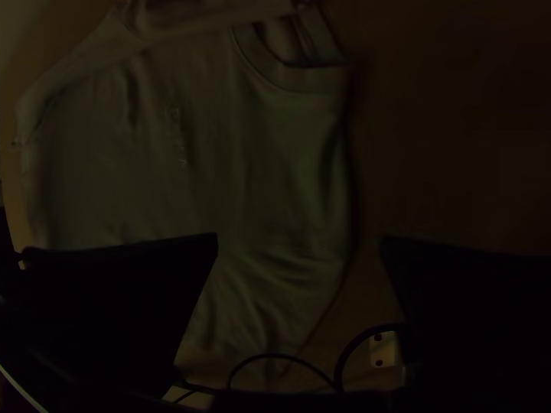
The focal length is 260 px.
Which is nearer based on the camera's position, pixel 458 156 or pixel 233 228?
pixel 458 156

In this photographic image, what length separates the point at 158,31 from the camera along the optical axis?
200 millimetres

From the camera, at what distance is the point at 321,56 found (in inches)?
7.15

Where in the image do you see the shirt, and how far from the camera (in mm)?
[185,177], 239 mm

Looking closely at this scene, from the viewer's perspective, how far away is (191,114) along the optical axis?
224 mm

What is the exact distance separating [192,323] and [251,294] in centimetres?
9.5

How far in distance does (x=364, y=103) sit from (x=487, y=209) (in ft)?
0.469

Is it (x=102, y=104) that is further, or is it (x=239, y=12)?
(x=102, y=104)

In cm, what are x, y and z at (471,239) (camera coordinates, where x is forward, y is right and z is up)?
(18.2, 16.9, -3.4)

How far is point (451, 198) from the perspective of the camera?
0.181 m

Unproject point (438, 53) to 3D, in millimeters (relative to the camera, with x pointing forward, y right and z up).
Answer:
(157, 131, 122)

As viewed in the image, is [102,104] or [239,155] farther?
[102,104]

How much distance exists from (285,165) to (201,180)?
0.265ft

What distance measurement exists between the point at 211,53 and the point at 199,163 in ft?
0.339

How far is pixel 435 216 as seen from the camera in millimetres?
188

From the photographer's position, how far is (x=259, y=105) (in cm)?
20.5

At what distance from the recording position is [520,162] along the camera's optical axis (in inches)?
6.08

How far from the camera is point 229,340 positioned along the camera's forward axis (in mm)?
270
